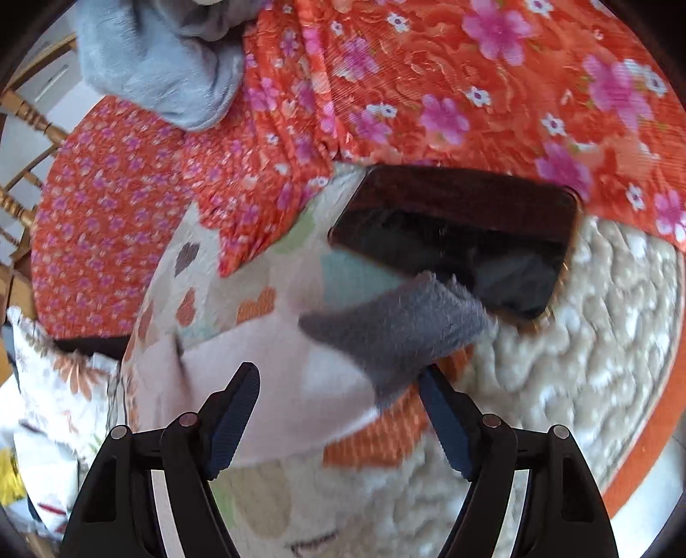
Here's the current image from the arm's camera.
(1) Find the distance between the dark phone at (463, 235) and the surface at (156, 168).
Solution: About 594 millimeters apart.
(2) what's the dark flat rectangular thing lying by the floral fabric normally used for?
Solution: calls, messages and apps
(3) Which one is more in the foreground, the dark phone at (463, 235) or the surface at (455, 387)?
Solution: The surface at (455, 387) is in front.
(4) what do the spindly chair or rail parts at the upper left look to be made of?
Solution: wood
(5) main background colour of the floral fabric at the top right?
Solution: orange-red
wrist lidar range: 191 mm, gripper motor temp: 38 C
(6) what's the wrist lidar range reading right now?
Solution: The wrist lidar range reads 191 mm.
